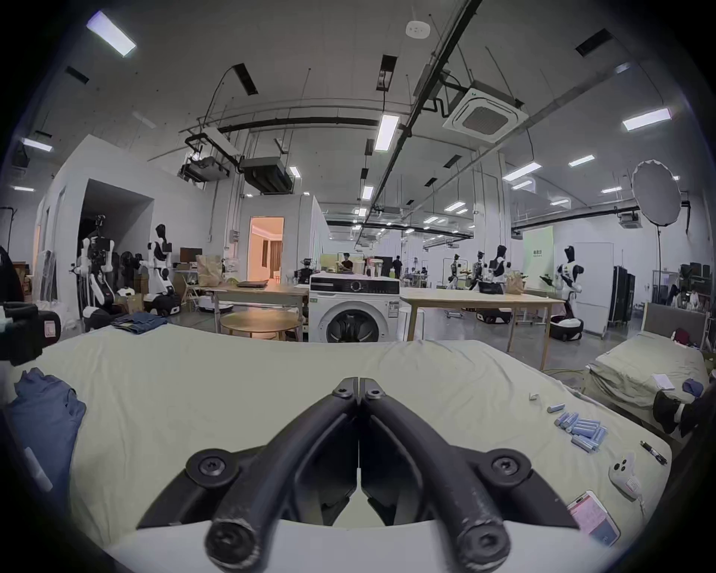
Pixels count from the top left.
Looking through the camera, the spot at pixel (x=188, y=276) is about 3.6 m away.
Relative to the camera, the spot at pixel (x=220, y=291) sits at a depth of 1.3 m.
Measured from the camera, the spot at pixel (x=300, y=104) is 3.2 m away.
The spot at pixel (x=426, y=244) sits 7.7 m from the camera.
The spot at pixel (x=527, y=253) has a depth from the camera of 3.9 m.
